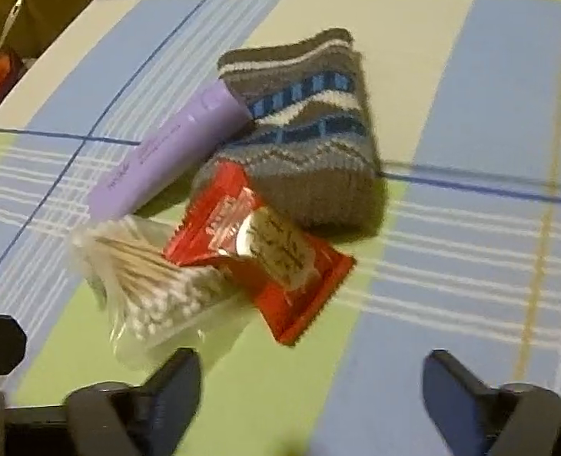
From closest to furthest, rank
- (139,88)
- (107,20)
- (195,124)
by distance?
(195,124) → (139,88) → (107,20)

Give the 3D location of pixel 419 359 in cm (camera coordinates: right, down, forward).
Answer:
(5.4, 5.1, 21.6)

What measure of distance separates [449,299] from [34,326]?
0.673 ft

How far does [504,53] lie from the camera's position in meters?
0.311

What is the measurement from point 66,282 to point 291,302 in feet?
0.432

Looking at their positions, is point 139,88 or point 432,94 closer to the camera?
point 432,94

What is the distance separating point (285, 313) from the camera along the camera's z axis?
238 mm

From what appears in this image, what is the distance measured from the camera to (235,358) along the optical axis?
238 mm

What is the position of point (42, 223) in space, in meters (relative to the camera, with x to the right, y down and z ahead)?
(-0.145, -0.003, 0.330)

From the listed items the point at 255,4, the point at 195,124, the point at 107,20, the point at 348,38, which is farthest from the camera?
the point at 107,20

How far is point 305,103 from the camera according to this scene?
0.948 ft

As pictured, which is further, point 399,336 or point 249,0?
point 249,0

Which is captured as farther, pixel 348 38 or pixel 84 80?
pixel 84 80

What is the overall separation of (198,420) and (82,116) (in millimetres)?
250

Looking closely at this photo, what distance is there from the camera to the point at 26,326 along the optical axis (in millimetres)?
281

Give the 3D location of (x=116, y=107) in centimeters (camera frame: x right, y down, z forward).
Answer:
(-11.4, -8.3, 38.3)

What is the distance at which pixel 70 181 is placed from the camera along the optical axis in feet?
1.140

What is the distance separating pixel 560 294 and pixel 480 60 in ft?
0.523

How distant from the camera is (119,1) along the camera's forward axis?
0.490 meters

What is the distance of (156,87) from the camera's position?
0.383 m

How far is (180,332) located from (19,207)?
0.168 metres

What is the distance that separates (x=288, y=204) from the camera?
26.1 cm

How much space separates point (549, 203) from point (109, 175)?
237 mm
